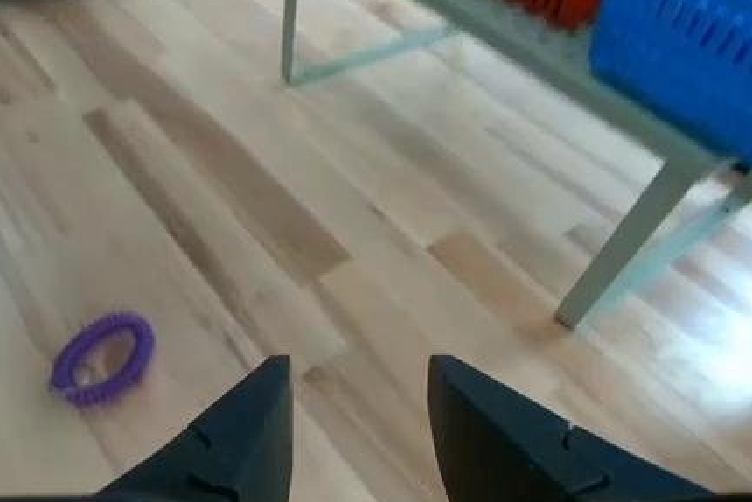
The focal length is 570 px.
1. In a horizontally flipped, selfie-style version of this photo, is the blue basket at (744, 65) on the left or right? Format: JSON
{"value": "left"}
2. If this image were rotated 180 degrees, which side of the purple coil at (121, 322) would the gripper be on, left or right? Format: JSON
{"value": "left"}
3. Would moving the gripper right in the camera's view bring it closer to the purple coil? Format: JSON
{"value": "no"}
